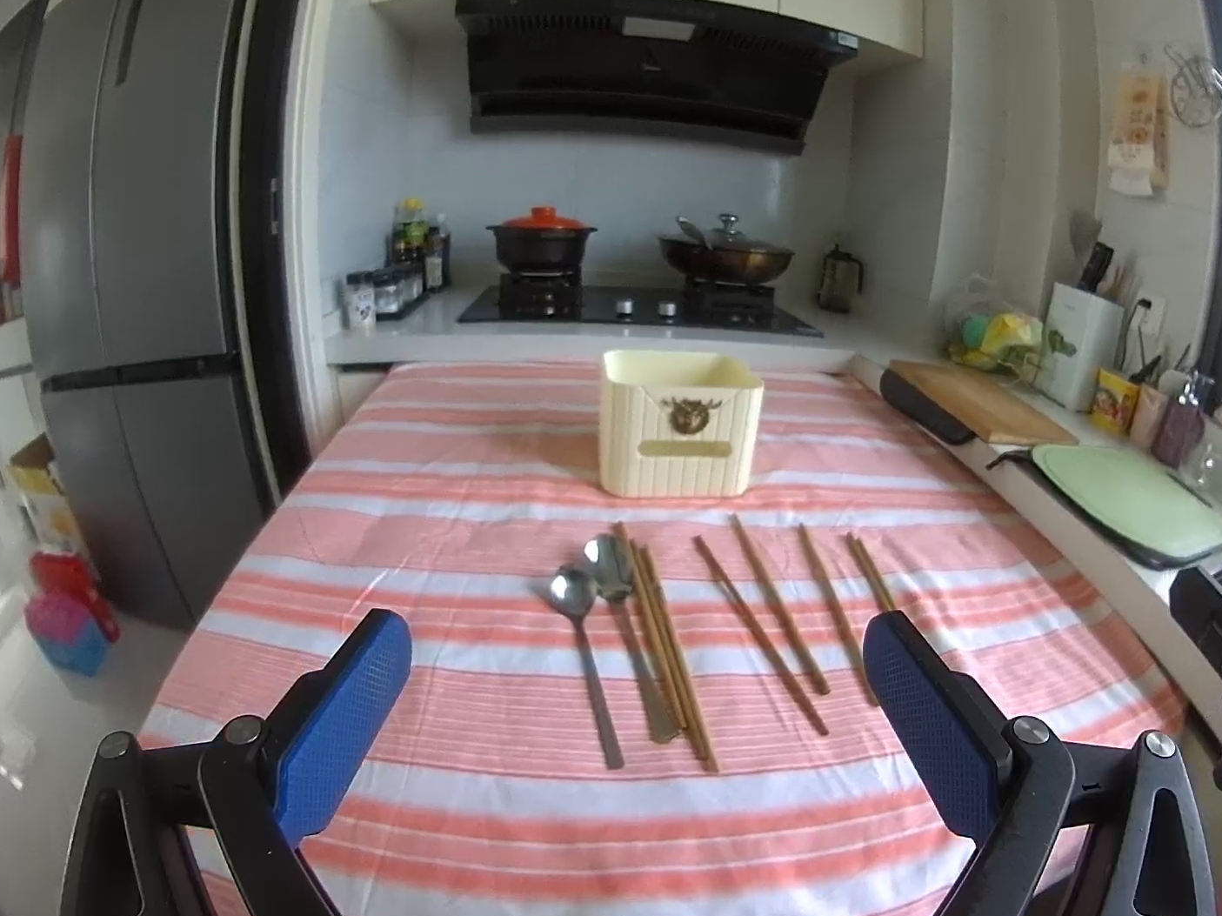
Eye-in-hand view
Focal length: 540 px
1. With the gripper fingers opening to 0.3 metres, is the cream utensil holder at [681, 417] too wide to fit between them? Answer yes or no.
no
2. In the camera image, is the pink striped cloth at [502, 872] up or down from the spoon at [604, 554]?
down
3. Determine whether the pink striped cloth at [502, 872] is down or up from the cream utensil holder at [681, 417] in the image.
down
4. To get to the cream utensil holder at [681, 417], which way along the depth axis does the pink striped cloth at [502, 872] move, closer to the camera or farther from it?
farther
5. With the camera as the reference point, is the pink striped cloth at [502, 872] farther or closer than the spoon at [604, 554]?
closer
